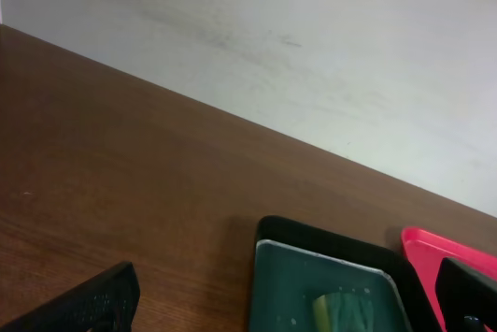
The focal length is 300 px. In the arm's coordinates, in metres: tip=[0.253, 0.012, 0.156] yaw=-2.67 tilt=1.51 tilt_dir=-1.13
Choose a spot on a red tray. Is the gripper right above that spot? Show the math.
Red tray: pixel (426, 247)
Spot straight below the gripper: below the picture
Error right in the picture ≈ 0.297 m
Error up in the picture ≈ 0.278 m
Picture right, in the arm's axes = (cos(yaw), sin(yaw)) = (cos(-2.67), sin(-2.67)) = (-0.891, -0.454)
Picture up, in the arm's axes = (-sin(yaw), cos(yaw)) = (0.454, -0.891)
Move = error right × picture right + error up × picture up = 0.297 × (-0.891, -0.454) + 0.278 × (0.454, -0.891) = (-0.138, -0.383) m
Target = tip + move = (0.253, 0.012) + (-0.138, -0.383) = (0.115, -0.371) m
Length of the move = √((-0.138)² + (-0.383)²) = 0.407 m
Lined up (within 0.02 m)? 0.407 ≥ 0.02, so no
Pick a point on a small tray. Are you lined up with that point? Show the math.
Small tray: pixel (312, 263)
Spot straight below the gripper: below the picture
Error right in the picture ≈ 0.094 m
Error up in the picture ≈ 0.176 m
Picture right, in the arm's axes = (cos(yaw), sin(yaw)) = (cos(-2.67), sin(-2.67)) = (-0.891, -0.454)
Picture up, in the arm's axes = (-sin(yaw), cos(yaw)) = (0.454, -0.891)
Move = error right × picture right + error up × picture up = 0.094 × (-0.891, -0.454) + 0.176 × (0.454, -0.891) = (-0.004, -0.199) m
Target = tip + move = (0.253, 0.012) + (-0.004, -0.199) = (0.249, -0.187) m
Length of the move = √((-0.004)² + (-0.199)²) = 0.199 m
Lined up (within 0.02 m)? 0.199 ≥ 0.02, so no
